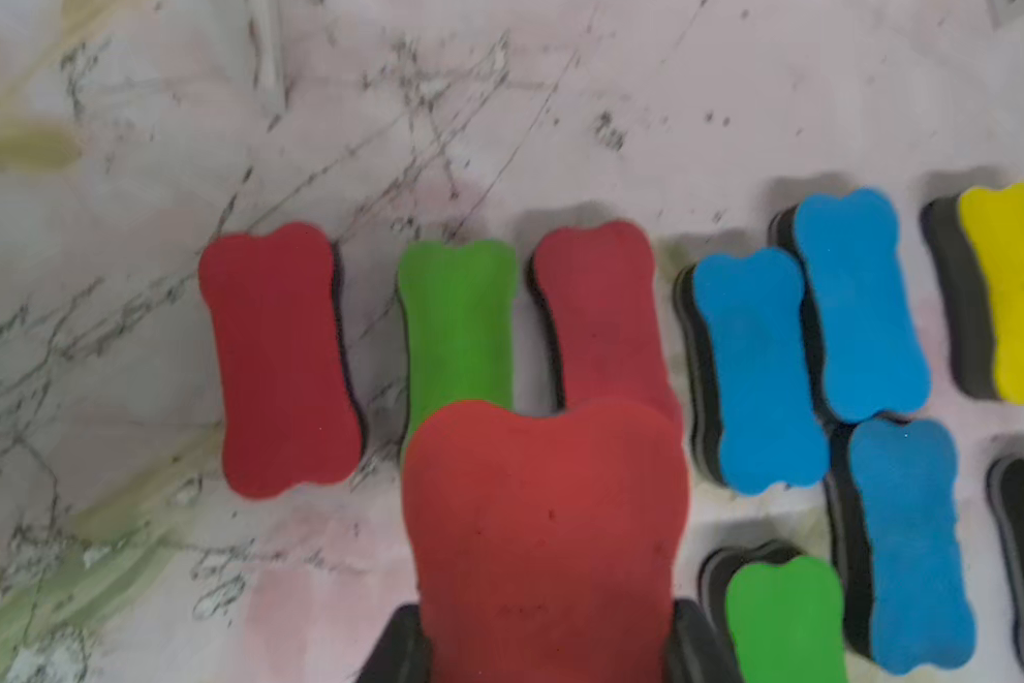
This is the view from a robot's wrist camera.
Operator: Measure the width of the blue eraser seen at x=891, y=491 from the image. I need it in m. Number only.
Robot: 0.038
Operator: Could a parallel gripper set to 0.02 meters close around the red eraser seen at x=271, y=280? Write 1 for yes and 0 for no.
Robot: 0
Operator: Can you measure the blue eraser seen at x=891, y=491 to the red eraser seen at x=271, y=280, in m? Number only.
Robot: 0.201
